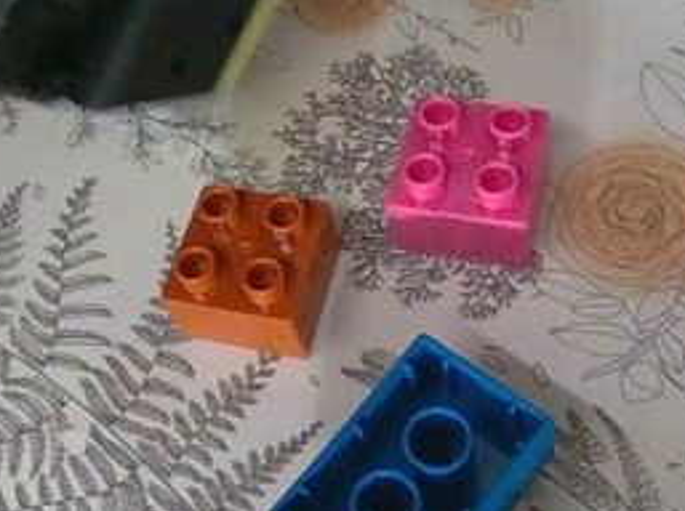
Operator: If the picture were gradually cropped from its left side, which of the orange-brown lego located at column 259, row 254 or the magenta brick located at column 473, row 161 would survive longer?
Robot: The magenta brick
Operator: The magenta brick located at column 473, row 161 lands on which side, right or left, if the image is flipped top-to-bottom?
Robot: Right
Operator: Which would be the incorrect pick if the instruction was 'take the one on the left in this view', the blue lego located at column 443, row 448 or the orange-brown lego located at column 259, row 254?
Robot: The blue lego
